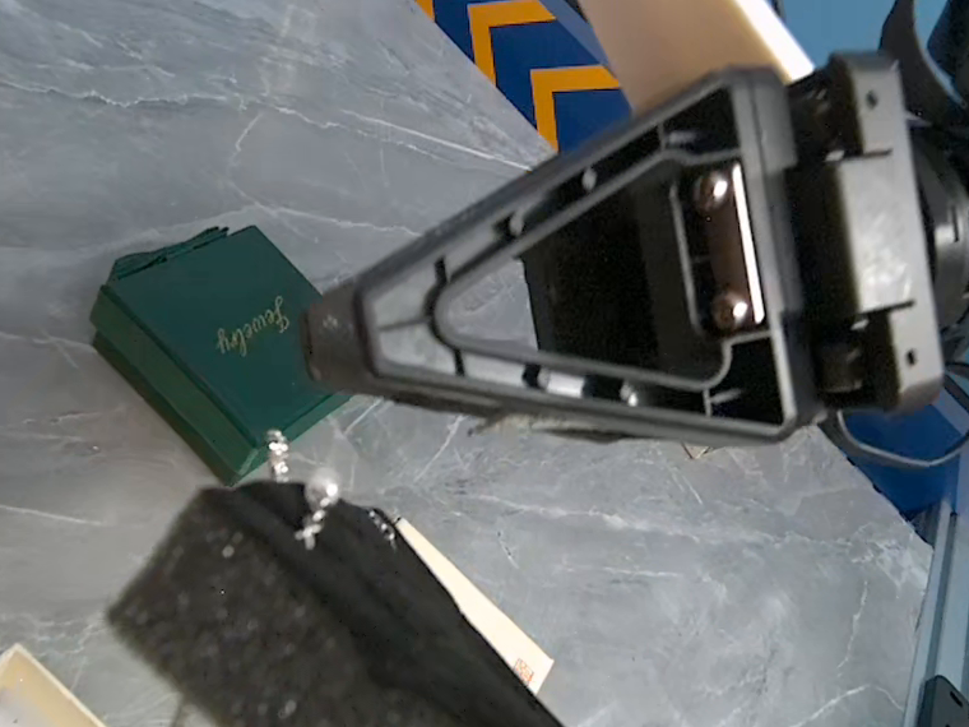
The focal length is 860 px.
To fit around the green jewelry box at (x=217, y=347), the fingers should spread 0.097 m.
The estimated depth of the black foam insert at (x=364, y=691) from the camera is 0.076 m.
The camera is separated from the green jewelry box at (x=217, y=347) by 0.342 m.
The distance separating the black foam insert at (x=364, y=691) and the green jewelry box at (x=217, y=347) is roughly 0.294 m.
